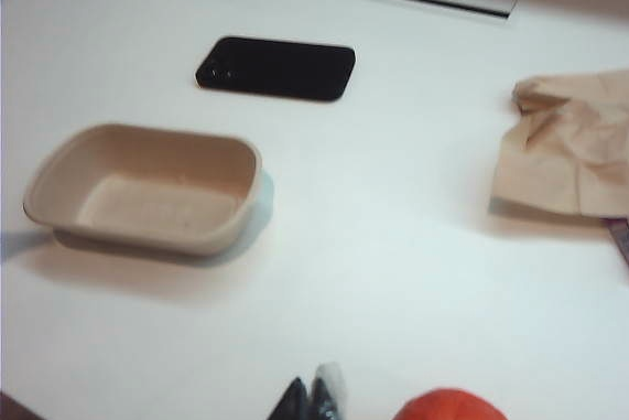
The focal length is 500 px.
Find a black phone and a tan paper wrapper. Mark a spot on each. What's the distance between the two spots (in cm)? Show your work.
Black phone: pixel (292, 70), depth ≈ 53.8 cm
Tan paper wrapper: pixel (608, 144), depth ≈ 42.0 cm
Offset in the image plane ≈ 29.4 cm
Depth offset = 53.8 - 42.0 = 11.8 cm
Total distance = sqrt(offset in the image plane^2 + depth offset^2) = sqrt(29.4^2 + 11.8^2) = 31.7 cm
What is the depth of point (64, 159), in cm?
43.5
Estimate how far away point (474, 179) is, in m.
0.441
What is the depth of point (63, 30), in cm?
63.8
